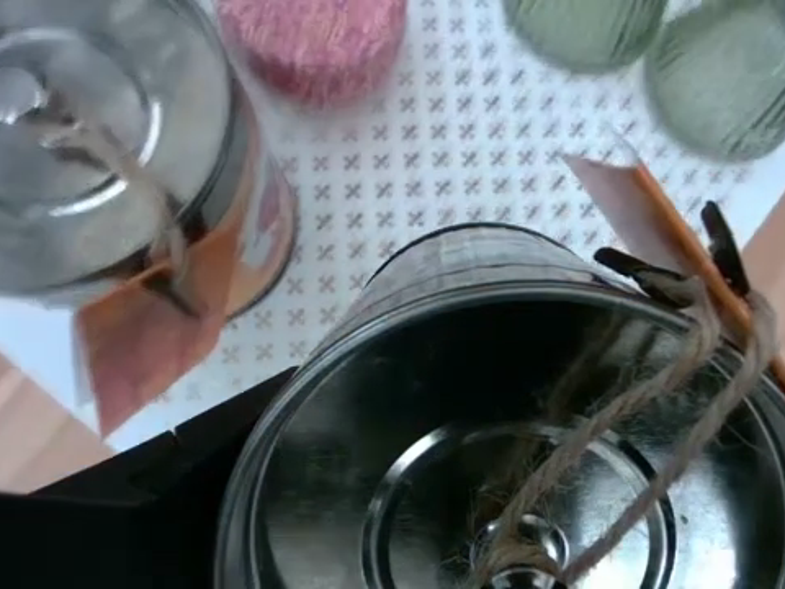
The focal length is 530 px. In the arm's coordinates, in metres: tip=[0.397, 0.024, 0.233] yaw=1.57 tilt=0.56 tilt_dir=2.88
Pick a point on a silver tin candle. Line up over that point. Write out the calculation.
Silver tin candle: pixel (524, 408)
Going straight down, the gripper lands at: (493, 392)
Error right in the picture: about -0.003 m
Error up in the picture: about -0.003 m
Picture right, in the arm's axes = (cos(yaw), sin(yaw)) = (cos(1.57), sin(1.57)) = (0.001, 1.000)
Picture up, in the arm's axes = (-sin(yaw), cos(yaw)) = (-1.000, 0.001)
Move = error right * picture right + error up * picture up = -0.003 * (0.001, 1.000) + (-0.003) * (-1.000, 0.001) = (0.003, -0.003) m
Target = tip + move = (0.397, 0.024) + (0.003, -0.003) = (0.400, 0.021) m
Distance to move = sqrt(0.003^2 + (-0.003)^2) = 0.004 m
Lined up before moving (within 0.02 m)? 0.004 < 0.02, so yes
